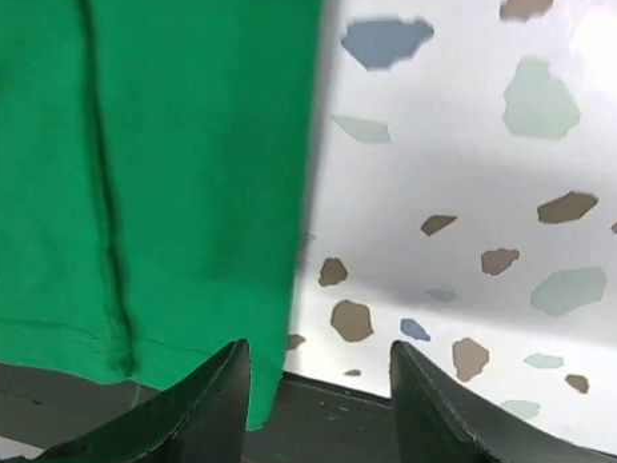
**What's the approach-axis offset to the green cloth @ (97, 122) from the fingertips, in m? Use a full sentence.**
The forward offset of the green cloth @ (97, 122) from the gripper's fingertips along the gripper's axis is 0.042 metres.

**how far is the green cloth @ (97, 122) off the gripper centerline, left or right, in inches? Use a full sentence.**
To line the gripper up with the green cloth @ (97, 122), it needs to move 2.3 inches to the left.

